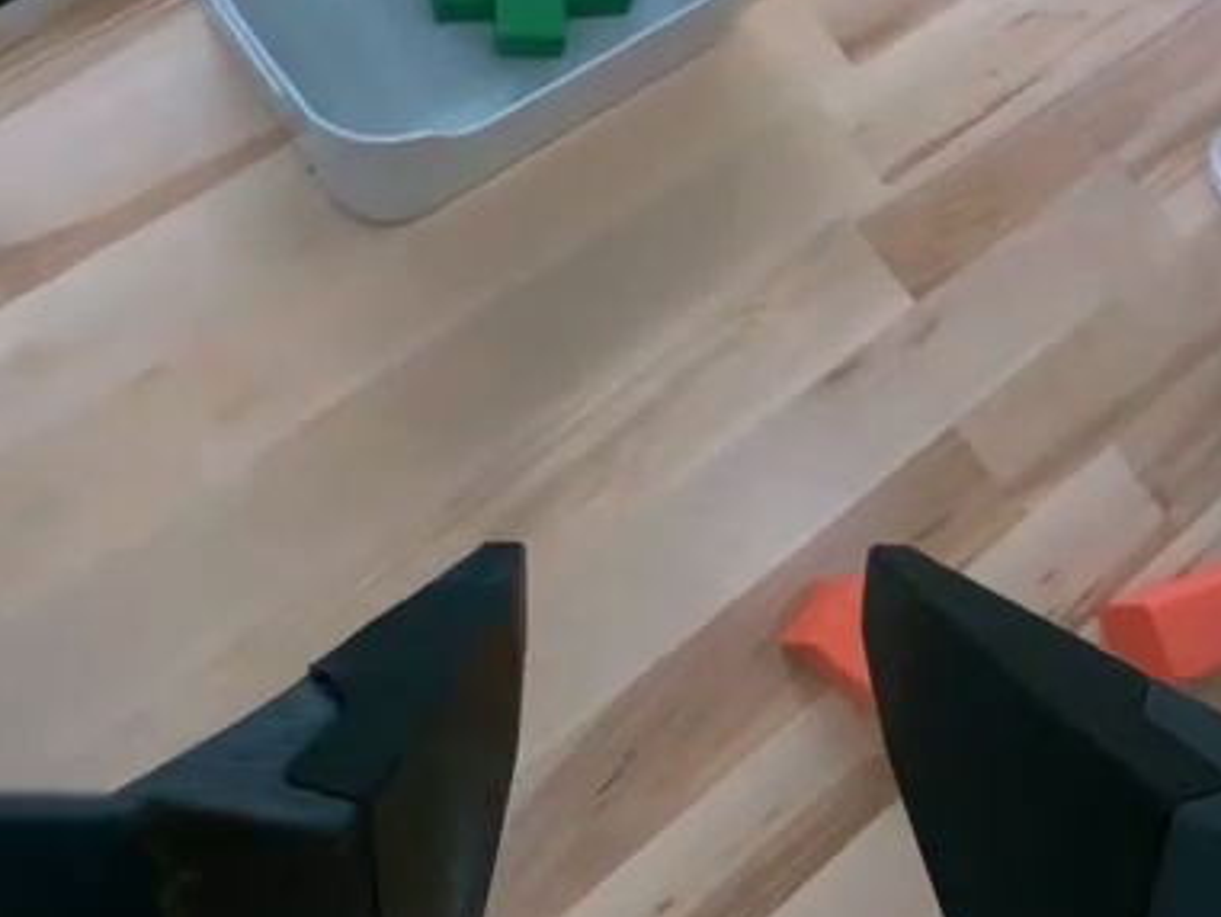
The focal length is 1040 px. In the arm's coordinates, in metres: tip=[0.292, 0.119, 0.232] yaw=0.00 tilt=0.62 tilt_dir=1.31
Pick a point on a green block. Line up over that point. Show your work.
Green block: pixel (530, 17)
Where the gripper would land: (520, 657)
Error right in the image ≈ -0.003 m
Error up in the image ≈ 0.217 m
Image right, in the arm's axes = (cos(yaw), sin(yaw)) = (cos(0.00), sin(0.00)) = (1.000, 0.000)
Image up, in the arm's axes = (-sin(yaw), cos(yaw)) = (0.000, 1.000)
Move = error right * image right + error up * image up = -0.003 * (1.000, 0.000) + 0.217 * (0.000, 1.000) = (-0.003, 0.217) m
Goal = tip + move = (0.292, 0.119) + (-0.003, 0.217) = (0.289, 0.336) m
Distance to move = sqrt((-0.003)^2 + 0.217^2) = 0.217 m
Lined up before the move (within 0.02 m)? 0.217 >= 0.02, so no
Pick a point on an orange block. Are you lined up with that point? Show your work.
Orange block: pixel (1200, 626)
Where the gripper would land: (520, 657)
Error right in the image ≈ 0.233 m
Error up in the image ≈ 0.009 m
Image right, in the arm's axes = (cos(yaw), sin(yaw)) = (cos(0.00), sin(0.00)) = (1.000, 0.000)
Image up, in the arm's axes = (-sin(yaw), cos(yaw)) = (0.000, 1.000)
Move = error right * image right + error up * image up = 0.233 * (1.000, 0.000) + 0.009 * (0.000, 1.000) = (0.233, 0.009) m
Goal = tip + move = (0.292, 0.119) + (0.233, 0.009) = (0.525, 0.128) m
Distance to move = sqrt(0.233^2 + 0.009^2) = 0.233 m
Lined up (within 0.02 m)? 0.233 >= 0.02, so no
